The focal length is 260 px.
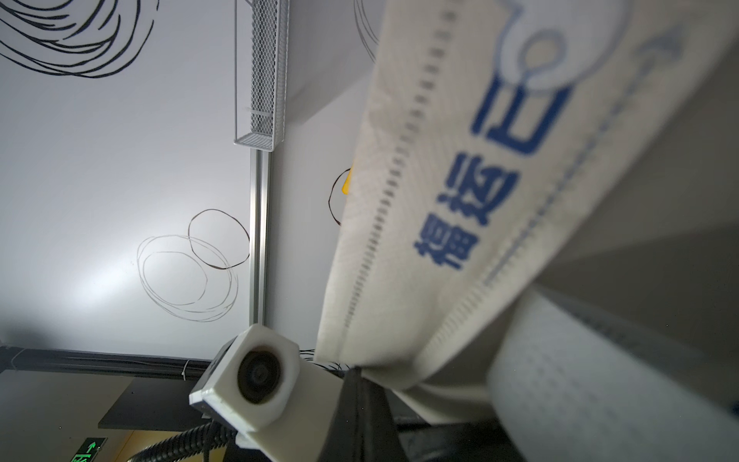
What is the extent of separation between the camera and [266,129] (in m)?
0.394

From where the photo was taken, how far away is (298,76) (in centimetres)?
40.1

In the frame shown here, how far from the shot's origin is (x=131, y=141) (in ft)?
1.373

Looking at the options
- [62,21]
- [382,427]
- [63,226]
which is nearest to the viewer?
[382,427]

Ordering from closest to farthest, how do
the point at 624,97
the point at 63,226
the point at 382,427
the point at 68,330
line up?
the point at 624,97 < the point at 382,427 < the point at 63,226 < the point at 68,330

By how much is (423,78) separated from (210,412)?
14.9 cm

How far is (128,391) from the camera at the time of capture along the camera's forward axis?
612mm

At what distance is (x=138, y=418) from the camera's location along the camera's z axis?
58.0 centimetres

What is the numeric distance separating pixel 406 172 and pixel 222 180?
479mm

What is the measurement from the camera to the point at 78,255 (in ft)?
1.616

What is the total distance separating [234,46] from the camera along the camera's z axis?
0.376 meters

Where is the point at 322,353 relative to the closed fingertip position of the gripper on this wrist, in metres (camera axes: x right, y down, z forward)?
(-0.016, -0.007, 0.003)

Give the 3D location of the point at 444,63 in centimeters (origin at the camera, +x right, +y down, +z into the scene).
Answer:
(1.5, -2.7, 4.6)

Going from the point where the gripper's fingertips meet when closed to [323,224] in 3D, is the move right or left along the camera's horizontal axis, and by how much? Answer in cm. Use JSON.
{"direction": "left", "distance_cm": 7.6}

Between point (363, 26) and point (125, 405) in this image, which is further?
point (125, 405)

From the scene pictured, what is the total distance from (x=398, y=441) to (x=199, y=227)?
53.2cm

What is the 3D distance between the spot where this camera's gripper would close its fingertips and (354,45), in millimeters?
428

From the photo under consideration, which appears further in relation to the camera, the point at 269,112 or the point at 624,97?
the point at 269,112

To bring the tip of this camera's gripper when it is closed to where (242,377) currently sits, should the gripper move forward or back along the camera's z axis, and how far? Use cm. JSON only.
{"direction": "forward", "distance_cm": 2.5}

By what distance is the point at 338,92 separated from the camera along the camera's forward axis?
1.356 ft

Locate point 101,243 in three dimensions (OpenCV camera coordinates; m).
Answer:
(-0.492, 0.024, 0.486)

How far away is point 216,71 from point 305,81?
0.130 meters

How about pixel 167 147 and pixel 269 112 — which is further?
pixel 167 147

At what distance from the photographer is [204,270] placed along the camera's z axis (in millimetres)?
525

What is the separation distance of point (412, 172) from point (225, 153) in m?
0.465

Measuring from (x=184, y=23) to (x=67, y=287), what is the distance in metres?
0.534

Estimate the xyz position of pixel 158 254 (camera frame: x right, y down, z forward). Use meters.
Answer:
(-0.396, 0.044, 0.503)
